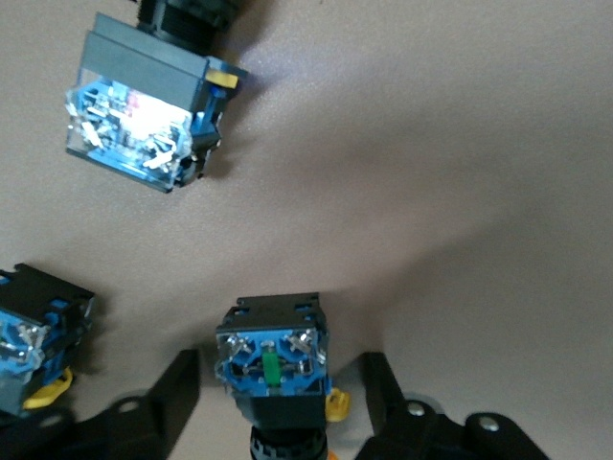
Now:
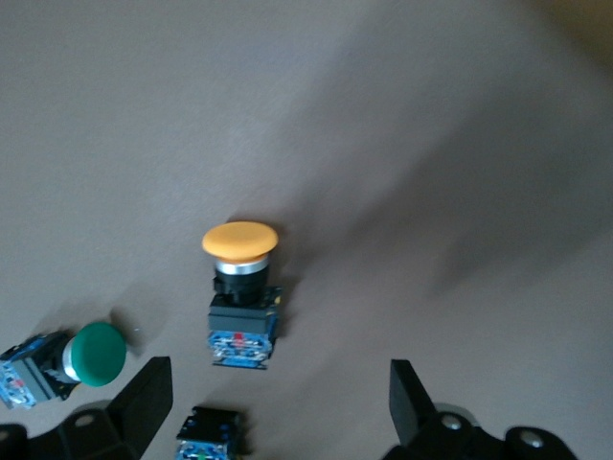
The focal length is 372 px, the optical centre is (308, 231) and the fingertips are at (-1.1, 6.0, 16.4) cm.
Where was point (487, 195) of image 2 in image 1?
out of view
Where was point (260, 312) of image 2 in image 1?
[196, 61]
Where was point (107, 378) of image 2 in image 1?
out of view
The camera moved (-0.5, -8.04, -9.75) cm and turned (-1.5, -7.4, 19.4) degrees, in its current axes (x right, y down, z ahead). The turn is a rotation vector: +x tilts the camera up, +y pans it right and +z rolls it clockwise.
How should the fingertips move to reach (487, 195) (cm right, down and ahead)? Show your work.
Match in image 1: out of view, so can't triangulate
Estimated depth ~ 19.7 cm
Right of the camera = (x - centre x) * depth / focal length = (487 - 308) * 19.7 / 372 = 9.5 cm
Down from the camera = (y - centre y) * depth / focal length = (195 - 231) * 19.7 / 372 = -1.9 cm
From the fingertips = (right, down, depth) - fingertips = (9.5, -1.9, 19.7) - (-1.1, 6.0, 16.4) = (10.6, -7.9, 3.3) cm
Would closing now pinch that exact spot? no
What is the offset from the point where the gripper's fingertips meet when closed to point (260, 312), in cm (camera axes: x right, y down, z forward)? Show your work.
Match in image 1: (196, 61)
Lens distortion: small
Without the rotation = (196, 61) rotated by (1.5, 7.4, -19.4) degrees = (195, 94)
Shift in y = 94 - 312 = -218 px
Pixels from centre = 94 - 231 = -137 px
Depth = (focal length * move down - pixels from centre * move ahead) / shift = (372 * (-8.04) - (-137) * (-9.75)) / (-218) = (-2990.88 - 1335.75) / (-218) = -4326.63 / (-218) = 19.8 cm
Right of the camera = (x - centre x) * depth / focal length = (260 - 308) * 19.8 / 372 = -2.6 cm
Down from the camera = (y - centre y) * depth / focal length = (312 - 231) * 19.8 / 372 = 4.3 cm
From the fingertips = (right, down, depth) - fingertips = (-2.6, 4.3, 19.8) - (-1.1, 6.0, 16.4) = (-1.5, -1.7, 3.4) cm
Would closing now pinch that exact spot? no
